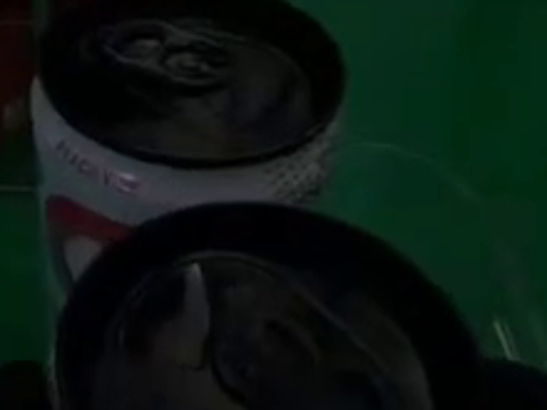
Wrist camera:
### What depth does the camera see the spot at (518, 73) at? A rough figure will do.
roughly 45 cm

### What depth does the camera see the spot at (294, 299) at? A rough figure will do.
roughly 11 cm

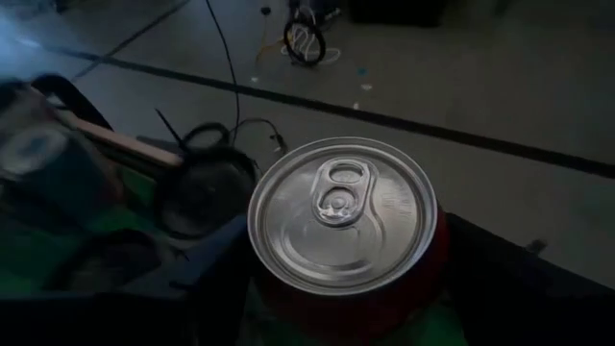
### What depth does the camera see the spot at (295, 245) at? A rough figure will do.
roughly 8 cm

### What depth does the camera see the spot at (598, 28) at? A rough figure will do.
roughly 173 cm

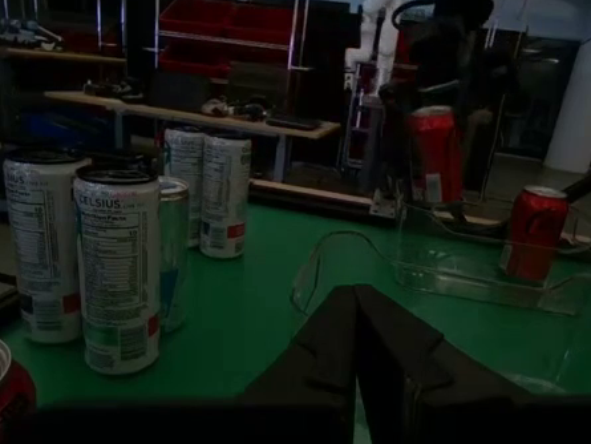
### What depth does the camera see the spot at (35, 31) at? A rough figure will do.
roughly 355 cm

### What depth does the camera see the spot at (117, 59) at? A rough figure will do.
roughly 361 cm

